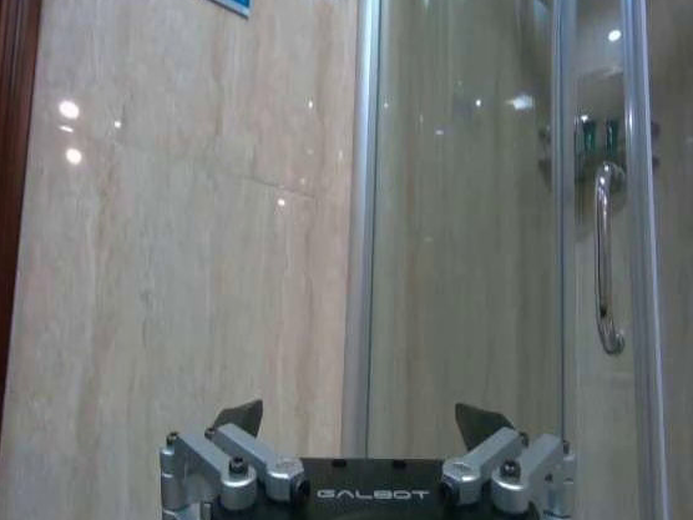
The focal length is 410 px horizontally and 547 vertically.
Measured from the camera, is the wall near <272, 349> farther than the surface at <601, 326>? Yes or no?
yes
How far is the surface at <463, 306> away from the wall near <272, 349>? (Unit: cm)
Close to 30.7 centimetres.
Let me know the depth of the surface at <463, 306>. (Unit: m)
Close to 0.577 metres.
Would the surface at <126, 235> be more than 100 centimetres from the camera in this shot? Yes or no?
no
